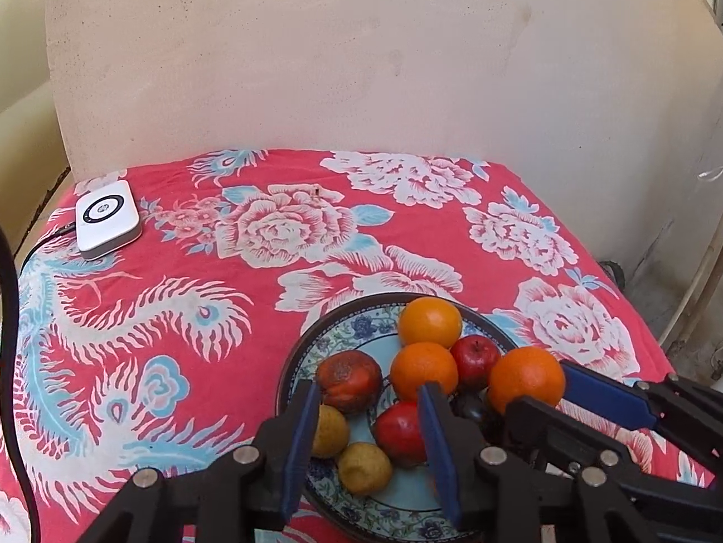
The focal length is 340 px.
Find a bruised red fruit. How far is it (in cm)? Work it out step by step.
Position in the image: (348, 380)
Edges: (340, 351), (361, 412)
Size in the image = √((361 - 340)² + (412 - 351)²) = 65 px
Physical size ≈ 3.0 cm
Depth = focal length × physical size / size in the image = 340 × 3.0 / 65 = 15.7 cm
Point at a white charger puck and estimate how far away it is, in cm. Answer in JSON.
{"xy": [106, 218], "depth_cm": 21.9}
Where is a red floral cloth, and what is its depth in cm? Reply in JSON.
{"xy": [169, 322], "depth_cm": 18.7}
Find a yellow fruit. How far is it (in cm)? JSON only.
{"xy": [364, 467], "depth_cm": 13.1}
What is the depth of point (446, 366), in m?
0.16
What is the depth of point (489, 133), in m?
0.39
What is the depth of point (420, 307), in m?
0.18
